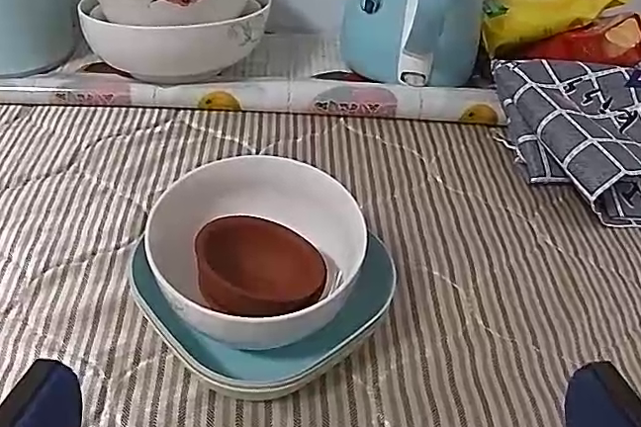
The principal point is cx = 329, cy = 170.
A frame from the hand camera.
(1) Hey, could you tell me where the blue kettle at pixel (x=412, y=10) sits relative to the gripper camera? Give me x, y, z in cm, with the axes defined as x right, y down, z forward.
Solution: [8.3, -17.1, 54.0]
